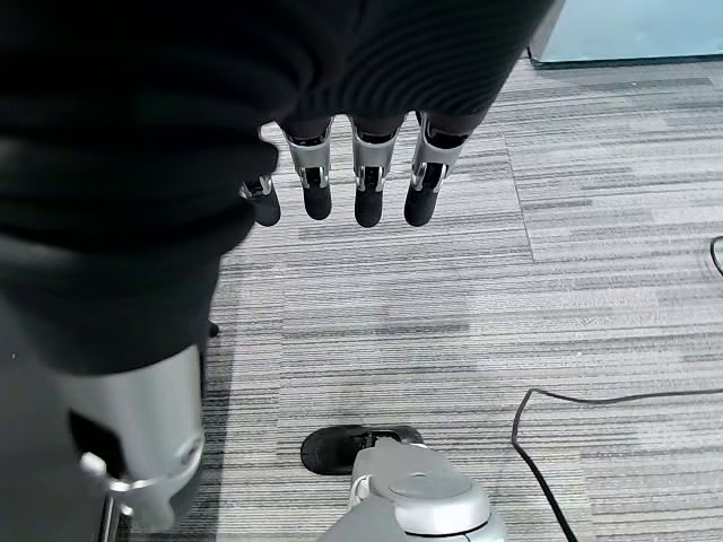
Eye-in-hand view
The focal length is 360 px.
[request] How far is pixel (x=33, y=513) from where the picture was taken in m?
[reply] Approximately 0.278 meters.
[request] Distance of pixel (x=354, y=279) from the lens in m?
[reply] Approximately 0.672 meters.
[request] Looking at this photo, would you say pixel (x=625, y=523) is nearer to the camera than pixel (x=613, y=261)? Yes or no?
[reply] Yes.
